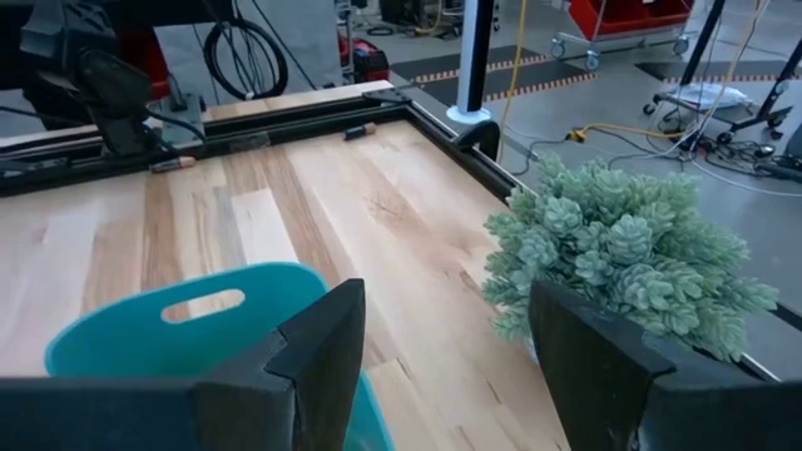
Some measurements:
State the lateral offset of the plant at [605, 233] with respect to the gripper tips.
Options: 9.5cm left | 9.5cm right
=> 9.5cm right
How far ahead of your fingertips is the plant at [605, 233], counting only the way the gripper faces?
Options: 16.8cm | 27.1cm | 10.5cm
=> 10.5cm
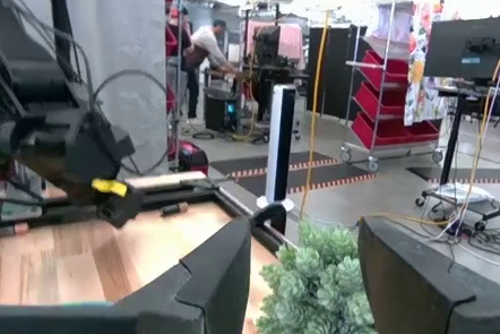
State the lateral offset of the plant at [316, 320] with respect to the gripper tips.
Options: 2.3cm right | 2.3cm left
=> 2.3cm right
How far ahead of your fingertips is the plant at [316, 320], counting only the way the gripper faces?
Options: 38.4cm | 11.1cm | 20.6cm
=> 11.1cm
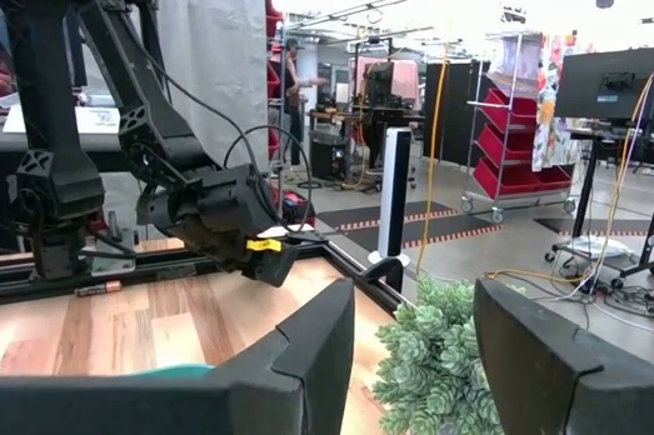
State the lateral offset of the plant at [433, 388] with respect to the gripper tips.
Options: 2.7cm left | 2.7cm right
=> 2.7cm right
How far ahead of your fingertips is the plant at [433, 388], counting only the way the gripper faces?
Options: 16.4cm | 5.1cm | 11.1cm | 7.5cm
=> 11.1cm
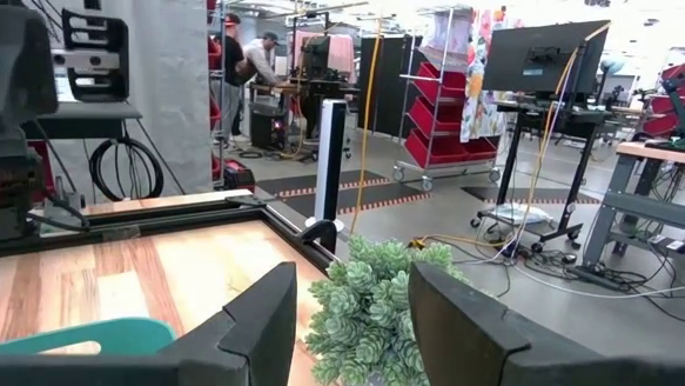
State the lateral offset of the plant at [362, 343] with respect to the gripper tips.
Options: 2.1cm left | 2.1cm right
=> 2.1cm right
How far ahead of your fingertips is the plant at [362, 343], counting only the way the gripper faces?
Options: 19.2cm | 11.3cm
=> 11.3cm
